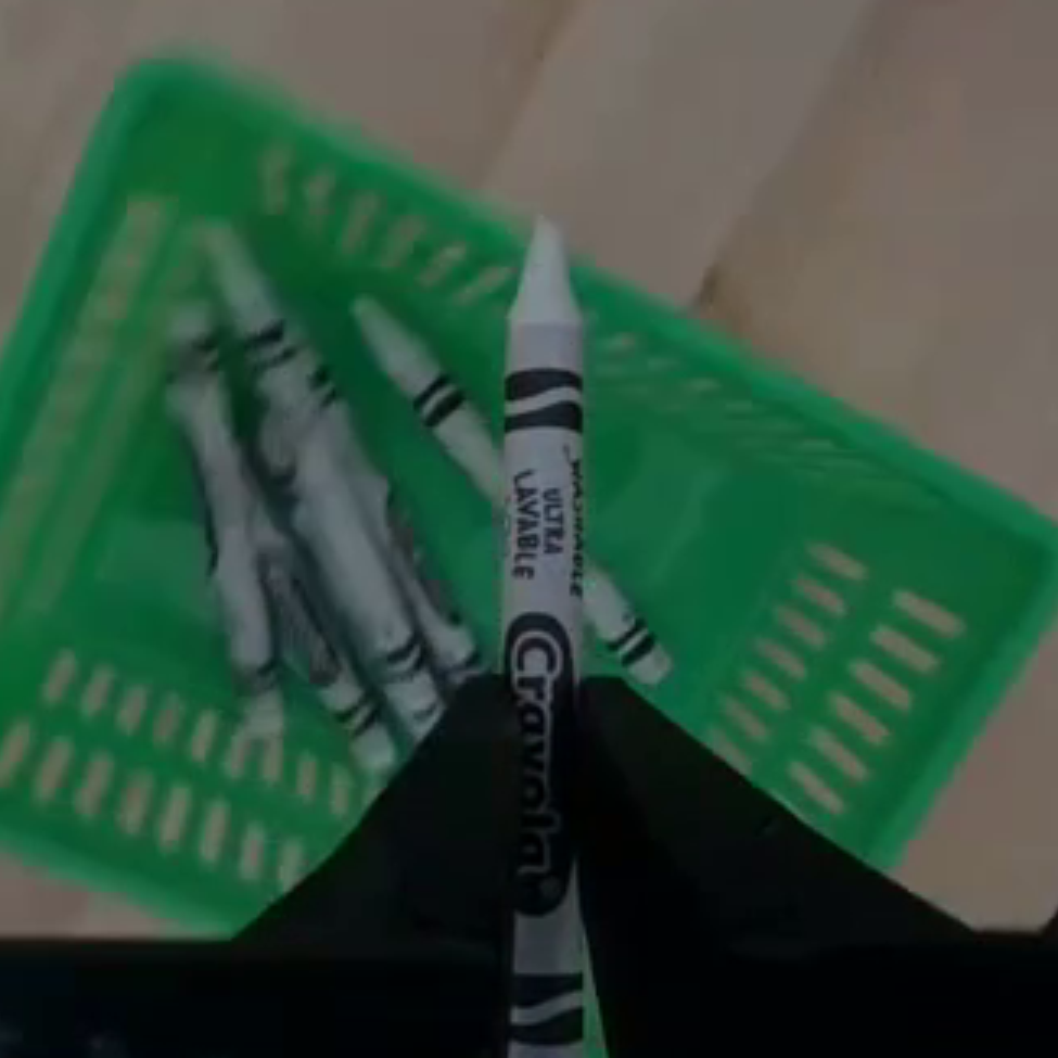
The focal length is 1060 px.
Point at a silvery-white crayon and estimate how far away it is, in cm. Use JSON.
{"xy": [444, 408], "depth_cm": 19.3}
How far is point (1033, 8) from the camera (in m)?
0.19
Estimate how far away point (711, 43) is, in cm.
18.8
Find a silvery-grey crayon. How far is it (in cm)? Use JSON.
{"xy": [196, 405], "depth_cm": 18.5}
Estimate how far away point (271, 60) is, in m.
0.18
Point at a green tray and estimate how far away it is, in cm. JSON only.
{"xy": [841, 574], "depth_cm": 19.2}
